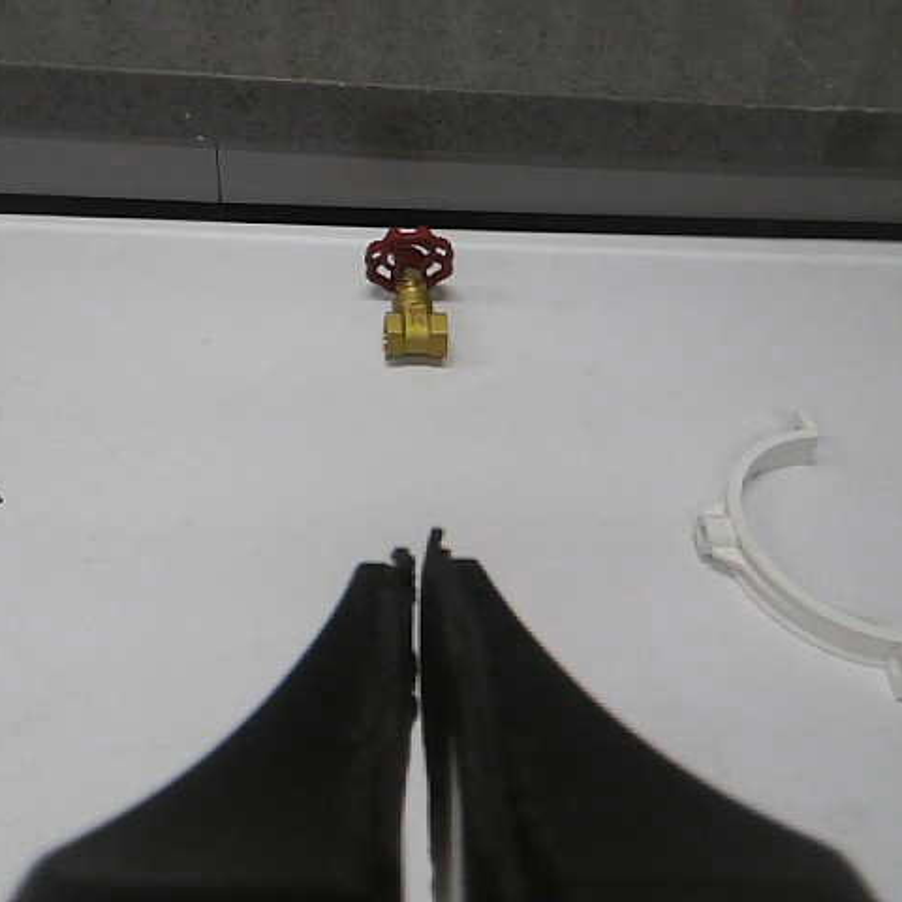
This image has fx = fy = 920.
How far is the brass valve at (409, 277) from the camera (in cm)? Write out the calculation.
Actual size ≈ 7.4 cm
Endpoints: (409, 230), (409, 356)
Size in pixels = 356 − 230 = 126 px
Depth = focal length × actual size / size in pixels = 920 × 7.4 / 126 = 54.0 cm
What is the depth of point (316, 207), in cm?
59.7
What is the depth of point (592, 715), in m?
0.083
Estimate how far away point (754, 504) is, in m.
0.452
